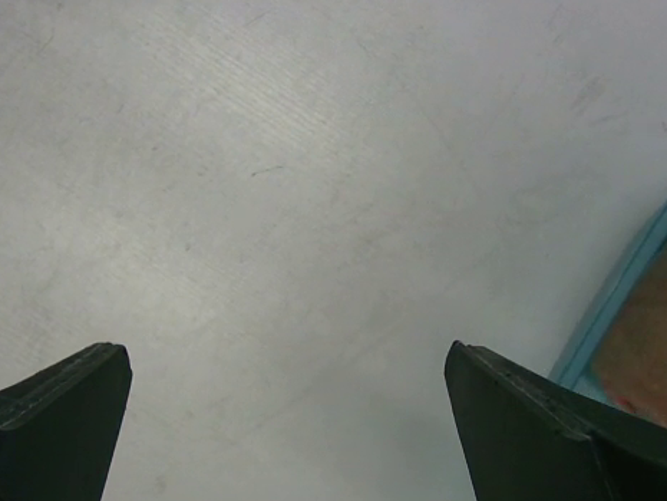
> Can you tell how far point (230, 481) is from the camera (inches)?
15.8
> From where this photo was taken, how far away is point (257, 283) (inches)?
15.3
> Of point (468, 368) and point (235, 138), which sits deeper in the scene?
point (235, 138)
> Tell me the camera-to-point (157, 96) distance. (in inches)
14.9
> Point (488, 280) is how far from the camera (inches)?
15.2
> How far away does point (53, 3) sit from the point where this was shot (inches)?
14.7
